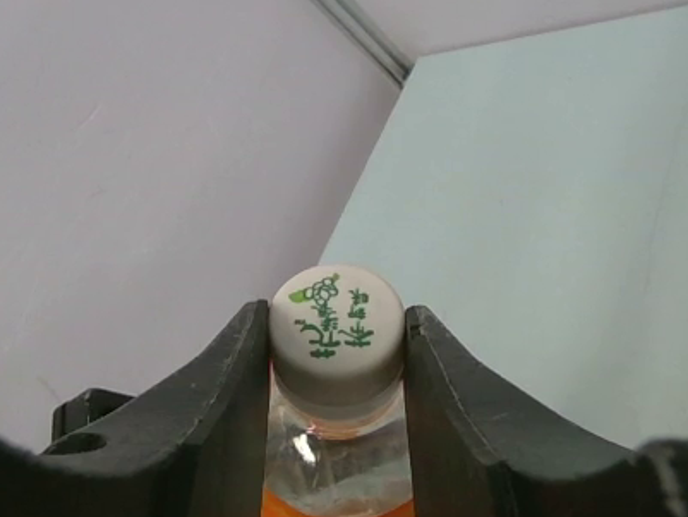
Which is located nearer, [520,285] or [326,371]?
[326,371]

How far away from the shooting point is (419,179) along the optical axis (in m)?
0.838

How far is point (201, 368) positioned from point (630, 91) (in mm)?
675

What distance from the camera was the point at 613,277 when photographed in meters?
0.586

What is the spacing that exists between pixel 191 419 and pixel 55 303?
0.727 metres

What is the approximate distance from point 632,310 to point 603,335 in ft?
0.105

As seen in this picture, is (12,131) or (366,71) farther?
(366,71)

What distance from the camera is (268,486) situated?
169 mm

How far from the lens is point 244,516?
107 mm

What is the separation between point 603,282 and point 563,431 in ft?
1.800

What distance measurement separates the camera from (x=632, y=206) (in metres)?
0.608

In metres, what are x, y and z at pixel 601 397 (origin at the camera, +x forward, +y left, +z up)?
(0.541, -0.207, -0.112)

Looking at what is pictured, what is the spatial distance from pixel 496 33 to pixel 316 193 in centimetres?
32.2

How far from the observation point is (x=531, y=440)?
7.7 centimetres

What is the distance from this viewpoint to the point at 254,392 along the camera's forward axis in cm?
11.6

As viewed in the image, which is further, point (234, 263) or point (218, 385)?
point (234, 263)

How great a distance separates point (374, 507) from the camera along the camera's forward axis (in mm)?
171

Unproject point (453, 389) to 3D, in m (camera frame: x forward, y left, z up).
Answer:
(0.097, -0.016, -0.019)

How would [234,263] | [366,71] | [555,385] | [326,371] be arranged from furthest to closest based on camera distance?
[366,71] > [234,263] > [555,385] > [326,371]

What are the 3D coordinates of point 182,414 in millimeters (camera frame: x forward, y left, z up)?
(87, 21, -20)

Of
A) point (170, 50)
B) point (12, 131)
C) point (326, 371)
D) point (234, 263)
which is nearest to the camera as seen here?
point (326, 371)

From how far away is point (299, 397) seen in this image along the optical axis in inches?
5.35

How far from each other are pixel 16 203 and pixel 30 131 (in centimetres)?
7.8
